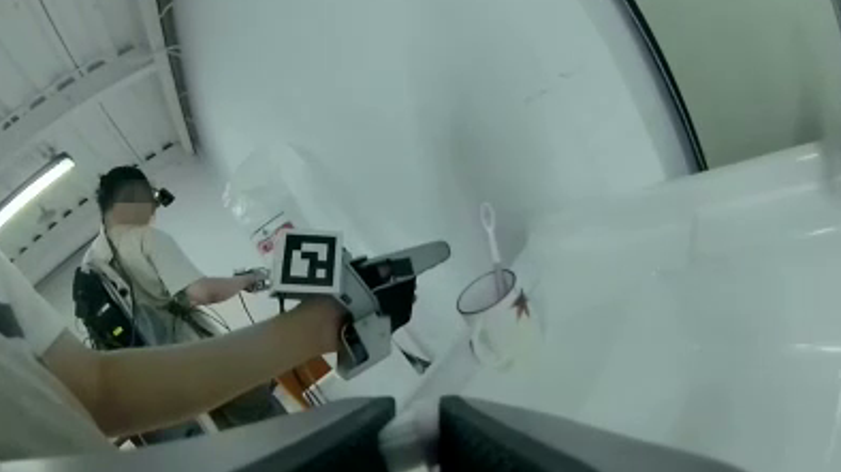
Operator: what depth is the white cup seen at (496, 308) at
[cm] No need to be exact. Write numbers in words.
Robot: Thirty-three centimetres.
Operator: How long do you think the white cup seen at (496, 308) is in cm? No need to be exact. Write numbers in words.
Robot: Eleven centimetres.
